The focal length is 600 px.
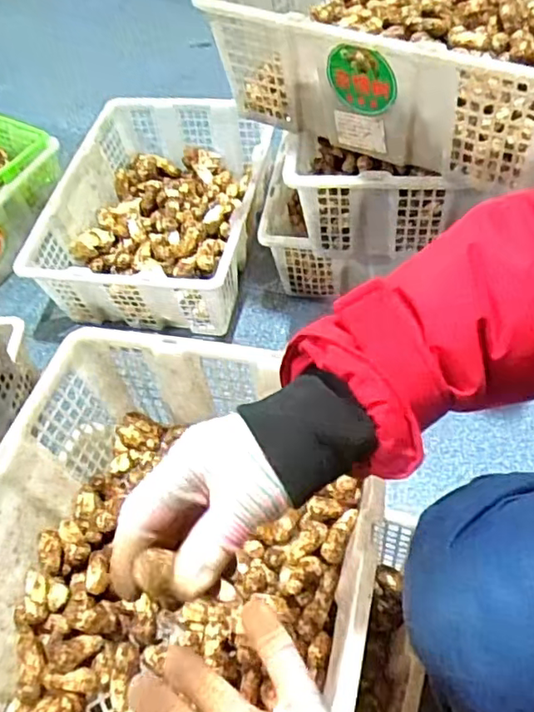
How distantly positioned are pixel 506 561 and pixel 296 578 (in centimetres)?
28.1

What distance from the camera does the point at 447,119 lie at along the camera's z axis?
2.164 ft

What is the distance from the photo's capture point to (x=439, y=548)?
345 mm

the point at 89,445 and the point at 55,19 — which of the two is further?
the point at 55,19

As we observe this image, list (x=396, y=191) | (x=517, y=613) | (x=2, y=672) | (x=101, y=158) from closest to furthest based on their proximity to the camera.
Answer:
(x=517, y=613)
(x=2, y=672)
(x=396, y=191)
(x=101, y=158)

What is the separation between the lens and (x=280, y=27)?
2.136 feet

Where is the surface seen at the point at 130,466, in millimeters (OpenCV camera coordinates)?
(-160, 129, 696)

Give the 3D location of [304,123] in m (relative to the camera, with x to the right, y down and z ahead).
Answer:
(0.050, -0.307, 0.787)

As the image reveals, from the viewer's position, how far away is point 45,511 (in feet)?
2.02

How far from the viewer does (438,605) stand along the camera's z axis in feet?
1.07

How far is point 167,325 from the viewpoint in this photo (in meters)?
1.04

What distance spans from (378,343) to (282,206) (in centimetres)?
71.2

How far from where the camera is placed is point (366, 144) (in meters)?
0.73

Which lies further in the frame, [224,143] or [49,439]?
[224,143]

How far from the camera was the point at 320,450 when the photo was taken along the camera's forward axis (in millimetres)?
311

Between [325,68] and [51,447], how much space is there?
1.707 feet

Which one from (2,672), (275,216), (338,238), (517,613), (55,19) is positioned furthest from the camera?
(55,19)

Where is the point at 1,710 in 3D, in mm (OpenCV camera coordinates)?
(-256, 341, 574)

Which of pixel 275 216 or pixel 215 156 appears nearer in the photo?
pixel 275 216

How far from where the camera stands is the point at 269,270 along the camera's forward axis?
1075mm

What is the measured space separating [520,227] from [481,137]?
35.3 centimetres

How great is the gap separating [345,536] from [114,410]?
0.31 metres

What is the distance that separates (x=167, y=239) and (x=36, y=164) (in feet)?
0.96
